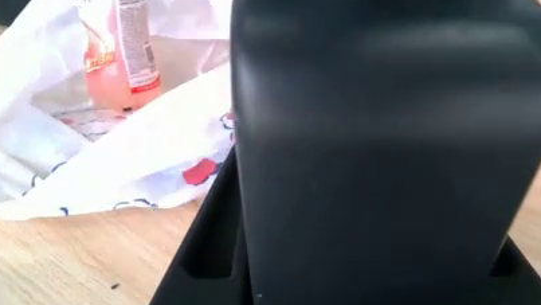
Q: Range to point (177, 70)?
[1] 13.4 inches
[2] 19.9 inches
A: [2] 19.9 inches
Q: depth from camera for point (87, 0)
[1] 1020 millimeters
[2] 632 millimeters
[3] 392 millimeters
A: [3] 392 millimeters
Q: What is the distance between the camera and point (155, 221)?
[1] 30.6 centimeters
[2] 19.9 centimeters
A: [1] 30.6 centimeters
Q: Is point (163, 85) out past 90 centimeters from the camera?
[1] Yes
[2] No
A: [2] No
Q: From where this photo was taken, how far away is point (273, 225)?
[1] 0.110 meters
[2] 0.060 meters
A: [2] 0.060 meters
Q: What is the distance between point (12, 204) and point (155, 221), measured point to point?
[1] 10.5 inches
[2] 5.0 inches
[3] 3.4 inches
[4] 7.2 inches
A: [3] 3.4 inches
